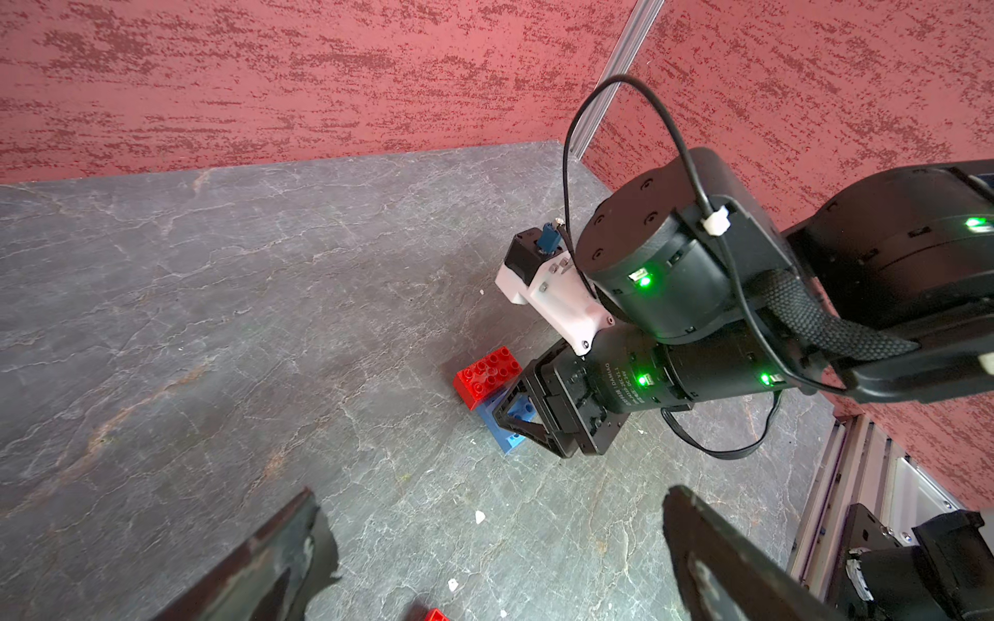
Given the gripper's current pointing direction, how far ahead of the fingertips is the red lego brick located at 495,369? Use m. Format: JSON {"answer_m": 0.218}
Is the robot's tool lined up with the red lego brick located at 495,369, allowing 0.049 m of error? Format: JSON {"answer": false}
